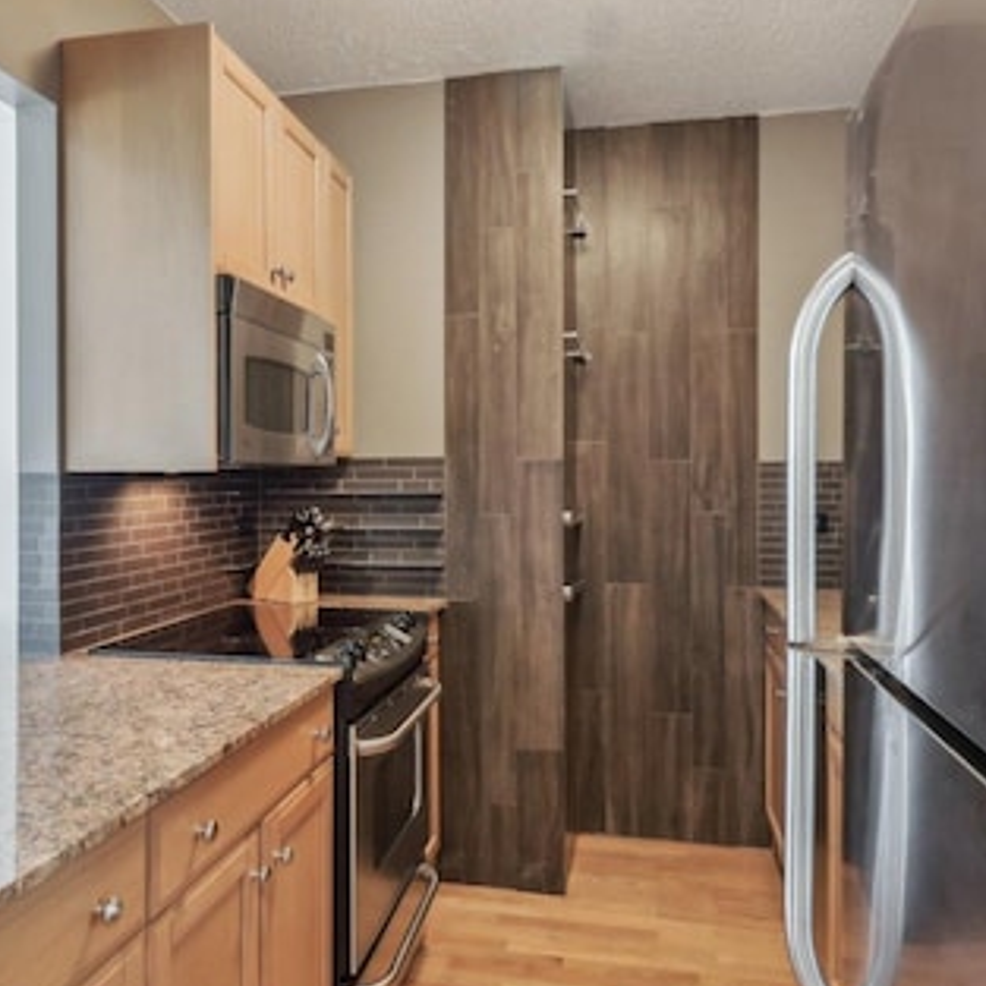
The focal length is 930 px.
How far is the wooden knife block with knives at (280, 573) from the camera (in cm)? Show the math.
Endpoints: (251, 578), (319, 578)
Actual size: about 22.4 cm
Size in the image = 319 - 251 = 68 px
Distance = focal length * actual size / size in the image = 930 * 22.4 / 68 = 306.4 cm
